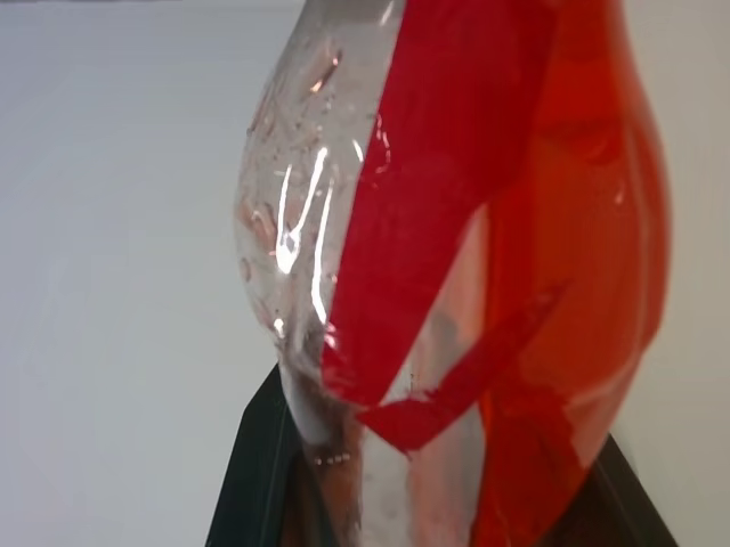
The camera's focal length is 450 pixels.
Checking: how far is the surface at x=265, y=411 from my camera right now, in cm? No need to be exact. Format: JSON
Answer:
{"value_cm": 7}
Estimate the camera's range to the surface at x=245, y=423. (Unit: cm) No need to be exact. Format: JSON
Answer:
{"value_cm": 7}
Camera-to-surface at x=253, y=406 range, in cm? No need to be exact. Format: JSON
Answer:
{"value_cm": 7}
